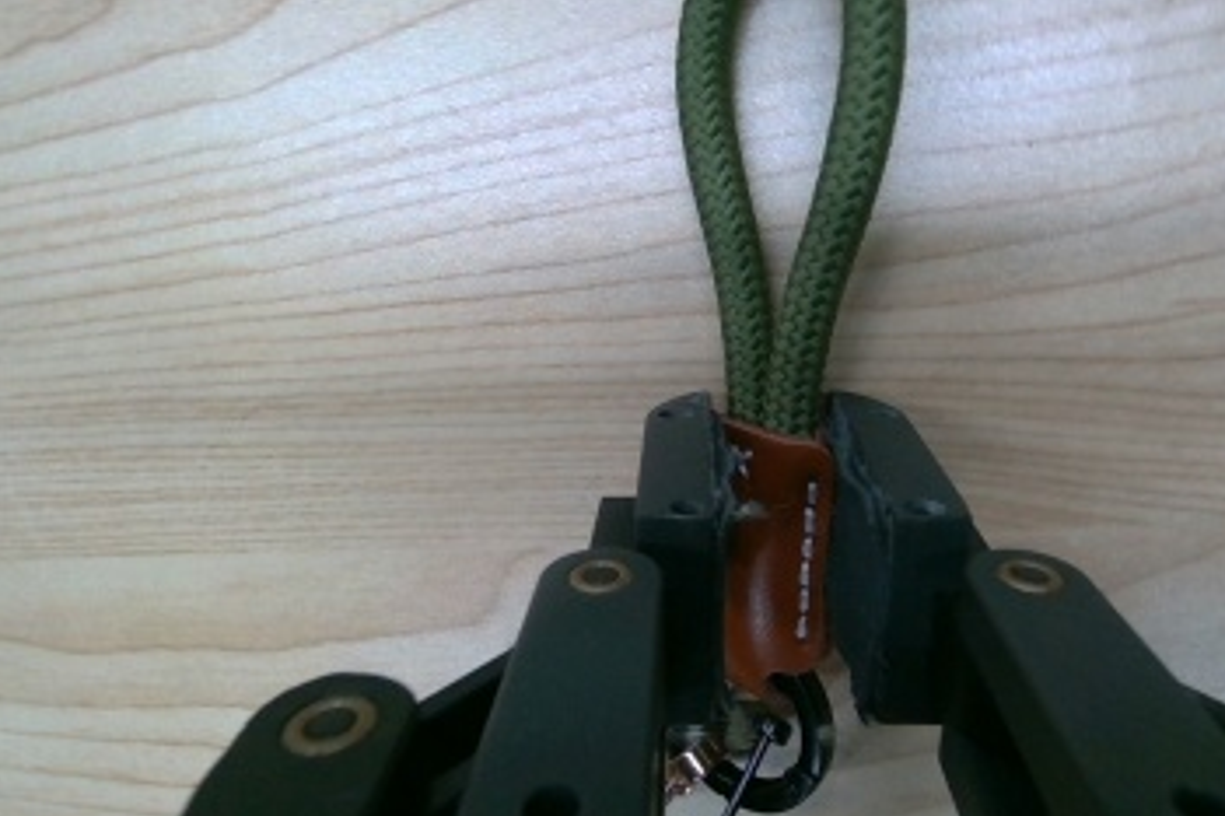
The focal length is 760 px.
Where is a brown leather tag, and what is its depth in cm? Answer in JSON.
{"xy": [785, 478], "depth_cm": 8.6}
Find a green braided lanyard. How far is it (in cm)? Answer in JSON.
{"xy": [775, 355], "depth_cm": 8.7}
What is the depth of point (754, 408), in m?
0.090
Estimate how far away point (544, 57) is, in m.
0.107
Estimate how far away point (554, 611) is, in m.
0.065
